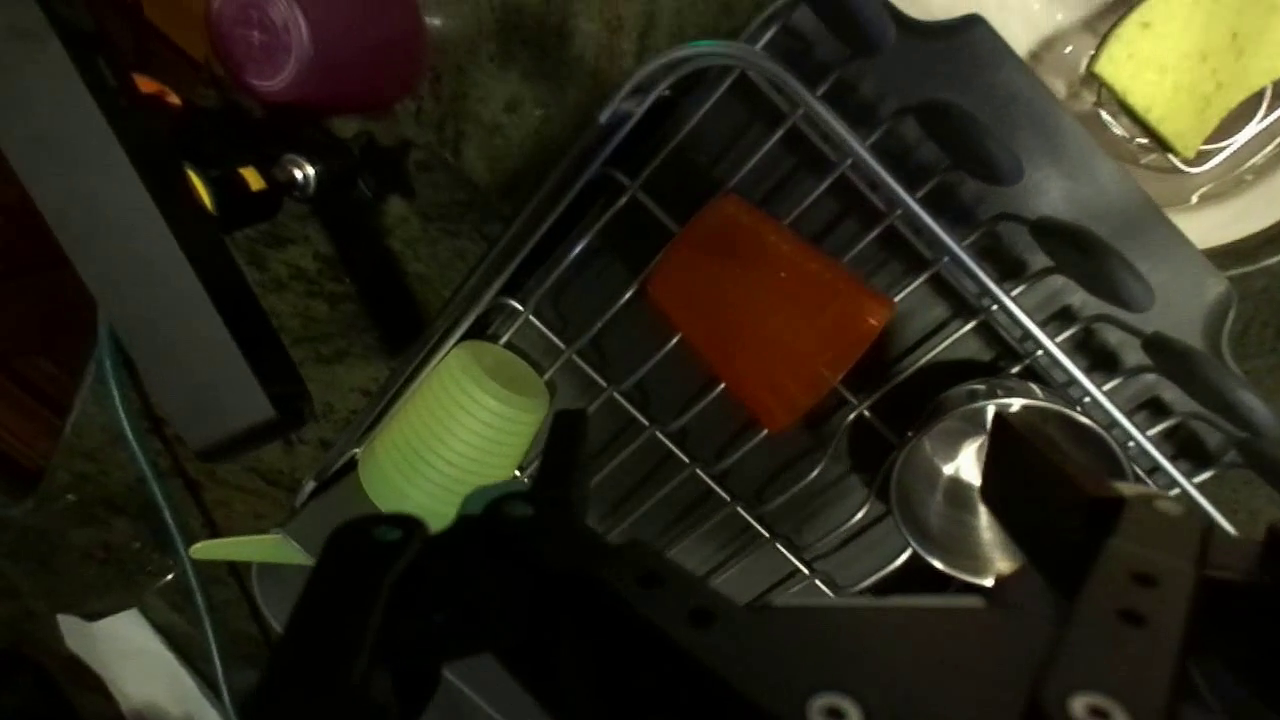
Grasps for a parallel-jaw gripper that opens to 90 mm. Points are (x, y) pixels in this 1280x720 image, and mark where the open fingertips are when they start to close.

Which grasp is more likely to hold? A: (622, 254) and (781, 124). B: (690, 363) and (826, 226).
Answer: B

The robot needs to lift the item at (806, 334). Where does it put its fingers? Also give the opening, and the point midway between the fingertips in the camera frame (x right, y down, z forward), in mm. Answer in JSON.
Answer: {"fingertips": [[694, 364], [832, 234]], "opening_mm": 82, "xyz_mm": [49, -26, 314]}

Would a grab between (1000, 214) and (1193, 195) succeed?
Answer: No

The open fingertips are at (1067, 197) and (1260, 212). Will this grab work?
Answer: No

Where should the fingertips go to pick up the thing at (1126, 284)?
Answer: [[1013, 270], [1155, 255]]

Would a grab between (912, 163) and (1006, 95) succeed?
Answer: Yes

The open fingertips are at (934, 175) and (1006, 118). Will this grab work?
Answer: Yes

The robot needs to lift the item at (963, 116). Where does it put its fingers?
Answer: [[927, 169], [997, 107]]

